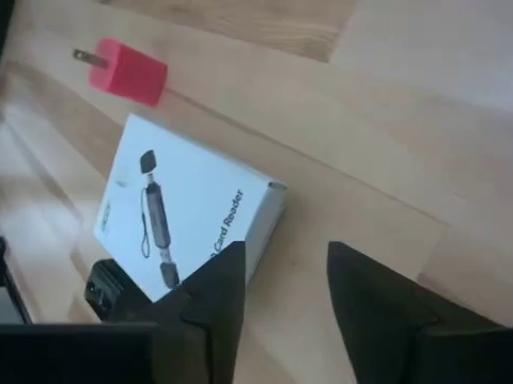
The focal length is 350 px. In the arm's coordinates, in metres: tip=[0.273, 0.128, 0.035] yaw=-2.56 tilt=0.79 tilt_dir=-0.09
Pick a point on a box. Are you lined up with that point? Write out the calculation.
Box: pixel (190, 202)
Going straight down, the gripper lands at: (355, 247)
Gap right in the picture ~ -0.069 m
Gap up in the picture ~ 0.021 m
Picture right, in the arm's axes = (cos(yaw), sin(yaw)) = (cos(-2.56), sin(-2.56)) = (-0.836, -0.549)
Picture up, in the arm's axes = (-sin(yaw), cos(yaw)) = (0.549, -0.836)
Move = gap right * picture right + gap up * picture up = -0.069 * (-0.836, -0.549) + 0.021 * (0.549, -0.836) = (0.069, 0.020) m
Goal = tip + move = (0.273, 0.128) + (0.069, 0.020) = (0.342, 0.148) m
Distance to move = sqrt(0.069**2 + 0.020**2) = 0.072 m
Lined up (within 0.02 m)? 0.072 >= 0.02, so no
